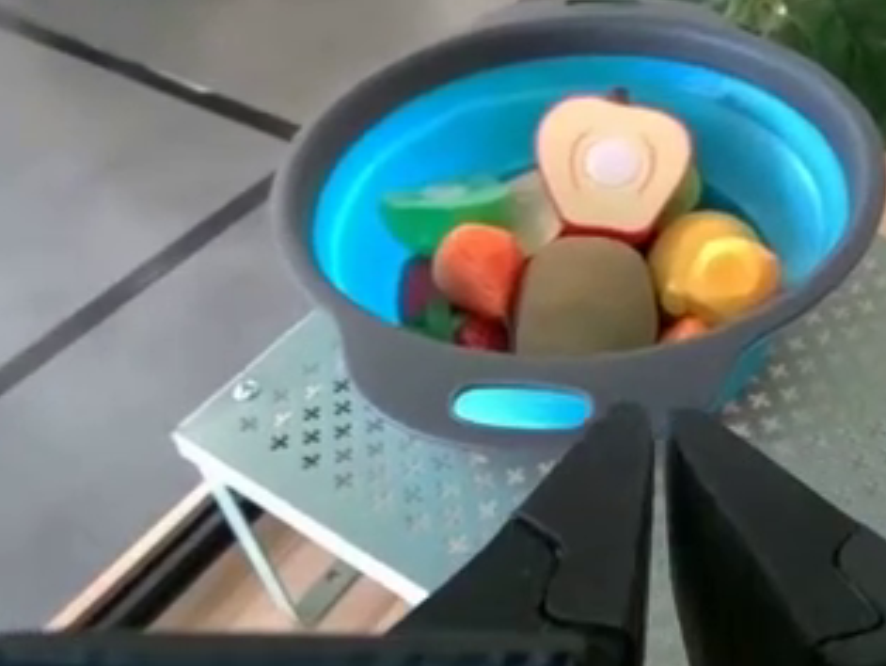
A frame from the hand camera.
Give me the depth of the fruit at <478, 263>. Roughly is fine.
Looks like 30 centimeters.

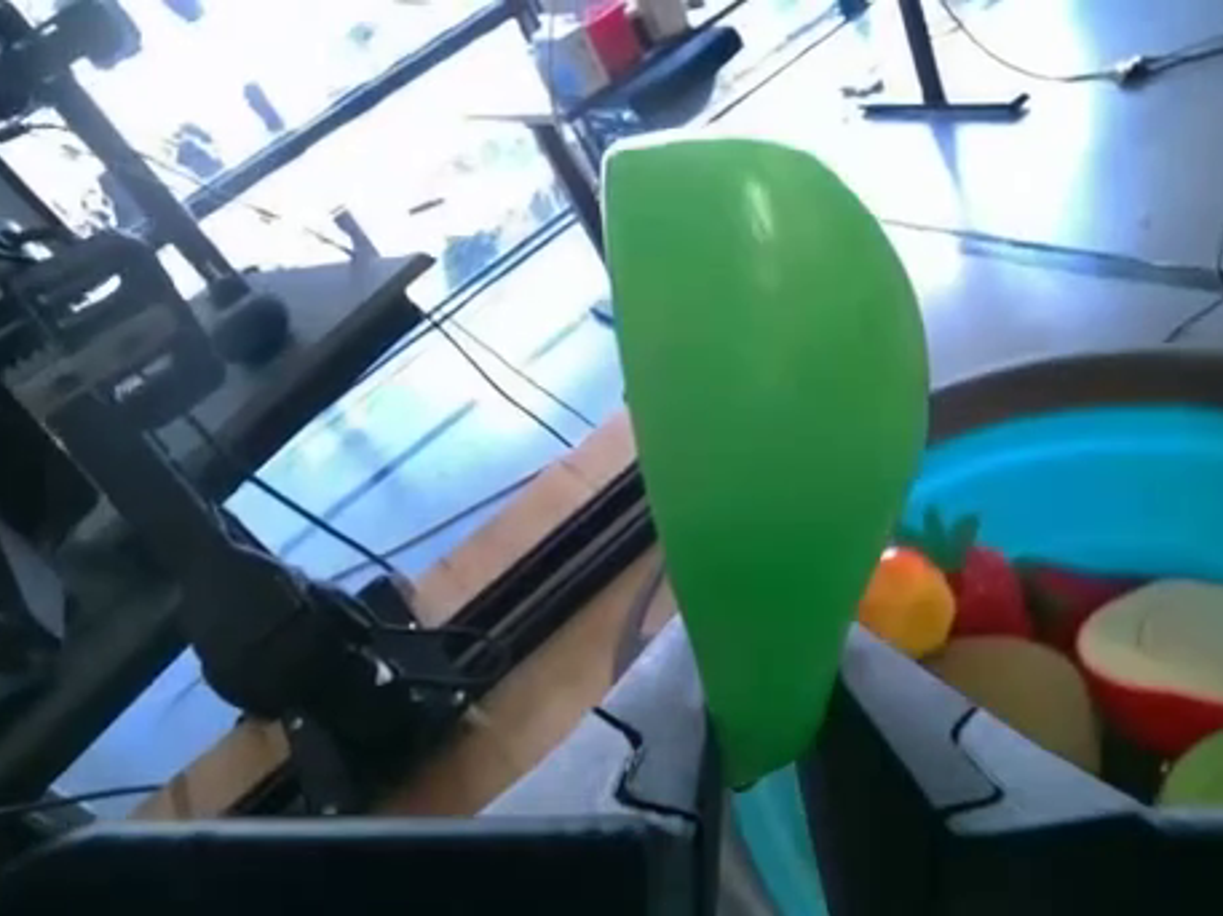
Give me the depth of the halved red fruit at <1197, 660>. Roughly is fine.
Looks like 22 centimeters.

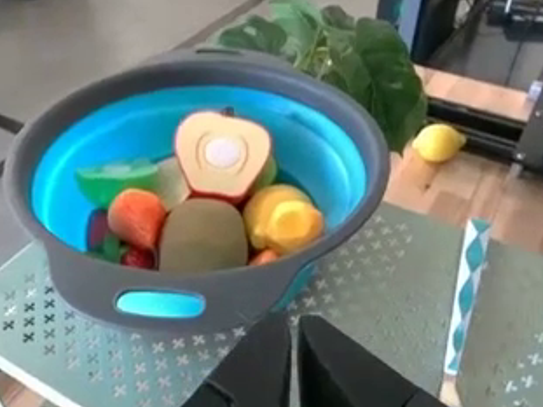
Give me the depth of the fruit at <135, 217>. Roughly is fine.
Looks like 30 centimeters.

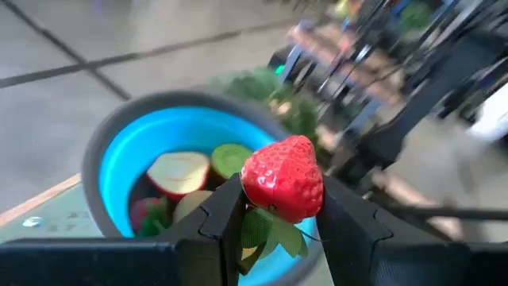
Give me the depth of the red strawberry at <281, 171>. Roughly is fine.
Looks like 9 centimeters.

